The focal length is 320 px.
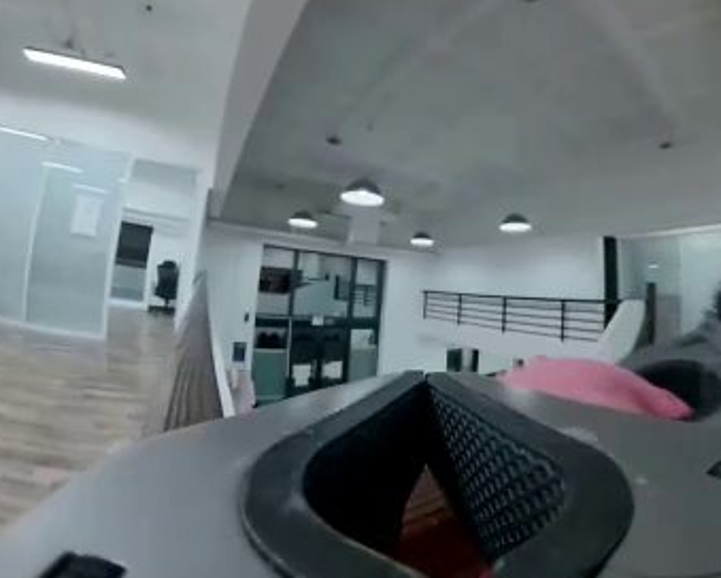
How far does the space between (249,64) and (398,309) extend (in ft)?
28.317

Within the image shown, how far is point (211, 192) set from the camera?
4.544 metres

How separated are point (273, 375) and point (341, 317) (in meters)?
2.342

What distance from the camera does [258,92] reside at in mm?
1687

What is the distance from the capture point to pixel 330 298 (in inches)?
355.04

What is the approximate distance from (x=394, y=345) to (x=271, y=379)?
140.15 inches

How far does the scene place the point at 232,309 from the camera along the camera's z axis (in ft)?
24.770

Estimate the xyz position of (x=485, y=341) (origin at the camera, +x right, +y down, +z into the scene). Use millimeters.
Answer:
(3046, 1380, 7677)

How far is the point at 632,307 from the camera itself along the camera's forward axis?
152.04 inches

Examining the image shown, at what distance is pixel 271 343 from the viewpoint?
831.2cm

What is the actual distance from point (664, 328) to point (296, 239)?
840.9cm

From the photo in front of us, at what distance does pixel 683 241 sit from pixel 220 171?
8.073 m

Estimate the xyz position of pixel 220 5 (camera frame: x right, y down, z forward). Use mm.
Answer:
(-1687, -2922, 2558)

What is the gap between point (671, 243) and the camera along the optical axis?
4679 mm

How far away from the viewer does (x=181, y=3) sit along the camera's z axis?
251.1 centimetres

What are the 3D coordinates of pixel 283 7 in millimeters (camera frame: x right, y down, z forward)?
(-361, -1096, 981)

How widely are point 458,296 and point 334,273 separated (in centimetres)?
345.4

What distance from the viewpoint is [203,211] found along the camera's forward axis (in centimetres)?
421.8
